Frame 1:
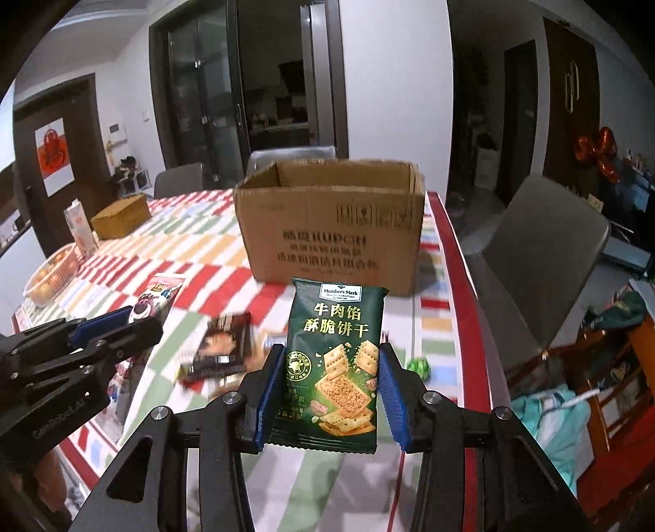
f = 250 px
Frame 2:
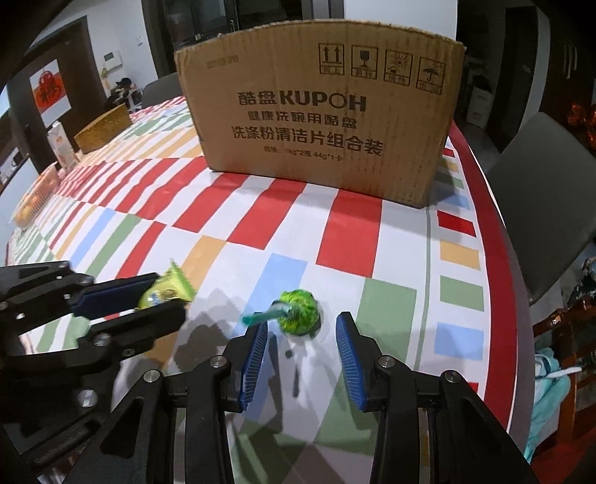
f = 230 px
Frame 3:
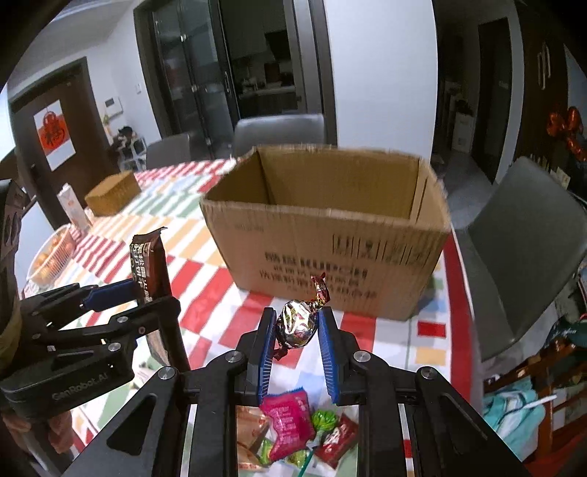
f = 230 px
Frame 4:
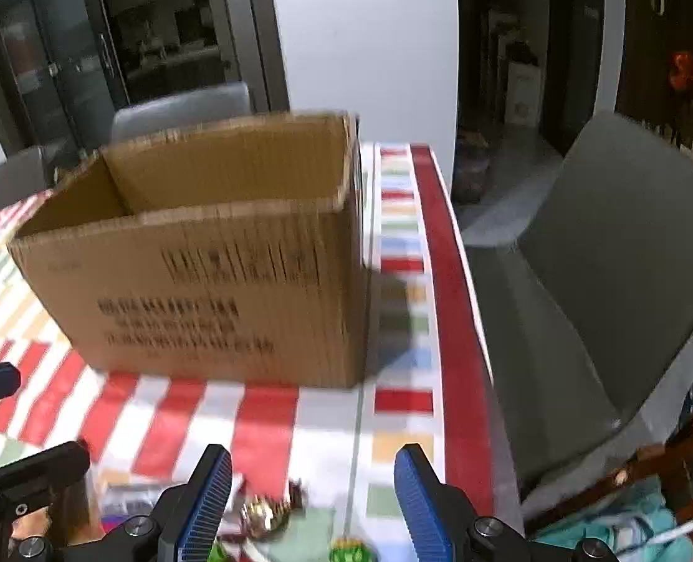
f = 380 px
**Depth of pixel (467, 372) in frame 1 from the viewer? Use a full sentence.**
Pixel (467, 372) in frame 1 sits 9.2 in from the camera.

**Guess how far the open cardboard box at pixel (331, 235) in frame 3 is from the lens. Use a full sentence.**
Relative to the camera, the open cardboard box at pixel (331, 235) in frame 3 sits at a depth of 7.0 in.

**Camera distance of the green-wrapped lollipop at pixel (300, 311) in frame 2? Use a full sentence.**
The distance between the lens and the green-wrapped lollipop at pixel (300, 311) in frame 2 is 4.7 in.

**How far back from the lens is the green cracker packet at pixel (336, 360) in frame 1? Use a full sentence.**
The green cracker packet at pixel (336, 360) in frame 1 is at a depth of 4.3 in.

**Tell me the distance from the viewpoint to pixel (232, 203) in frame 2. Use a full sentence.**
From the lens, pixel (232, 203) in frame 2 is about 8.1 in away.

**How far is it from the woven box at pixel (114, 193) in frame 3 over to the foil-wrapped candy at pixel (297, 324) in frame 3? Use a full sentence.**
The estimated distance from the foil-wrapped candy at pixel (297, 324) in frame 3 to the woven box at pixel (114, 193) in frame 3 is 31.3 in.

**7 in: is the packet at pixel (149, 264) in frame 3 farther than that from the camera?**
no

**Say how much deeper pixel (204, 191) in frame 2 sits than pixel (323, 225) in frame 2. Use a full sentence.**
The depth gap between pixel (323, 225) in frame 2 and the farther pixel (204, 191) in frame 2 is 1.6 in.

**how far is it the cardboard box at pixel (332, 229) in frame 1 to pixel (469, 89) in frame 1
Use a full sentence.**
A string stretched from the cardboard box at pixel (332, 229) in frame 1 to pixel (469, 89) in frame 1 would measure 162.4 in.

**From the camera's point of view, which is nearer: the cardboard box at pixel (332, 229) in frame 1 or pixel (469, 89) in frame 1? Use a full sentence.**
Of the cardboard box at pixel (332, 229) in frame 1 and pixel (469, 89) in frame 1, nearest the camera position is the cardboard box at pixel (332, 229) in frame 1.

